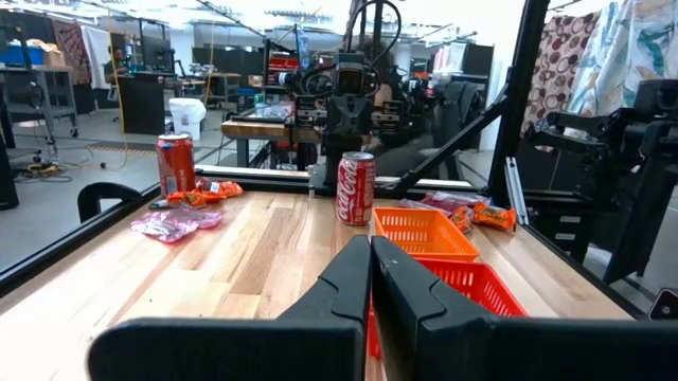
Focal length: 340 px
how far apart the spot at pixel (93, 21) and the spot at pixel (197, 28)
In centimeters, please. 135.7
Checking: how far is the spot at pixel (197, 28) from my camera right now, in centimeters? 494.5
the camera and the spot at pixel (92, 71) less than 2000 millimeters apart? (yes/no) No
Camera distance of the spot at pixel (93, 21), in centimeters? 468.9
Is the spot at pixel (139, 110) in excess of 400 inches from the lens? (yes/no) No
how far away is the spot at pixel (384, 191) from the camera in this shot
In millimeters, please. 775
